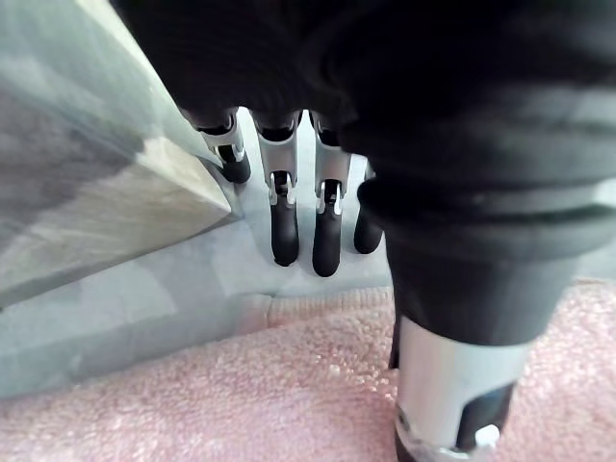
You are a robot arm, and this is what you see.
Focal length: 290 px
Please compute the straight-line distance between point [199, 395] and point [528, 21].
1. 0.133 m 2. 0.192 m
1.
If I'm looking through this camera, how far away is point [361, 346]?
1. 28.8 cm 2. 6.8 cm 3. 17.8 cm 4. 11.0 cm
4.
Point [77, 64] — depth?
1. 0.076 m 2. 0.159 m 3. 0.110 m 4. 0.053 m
1.
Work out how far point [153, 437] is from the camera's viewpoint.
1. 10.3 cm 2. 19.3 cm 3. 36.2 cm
1.
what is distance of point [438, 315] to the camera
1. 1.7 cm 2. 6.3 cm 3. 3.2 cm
2.
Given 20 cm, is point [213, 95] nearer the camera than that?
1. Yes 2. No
1.
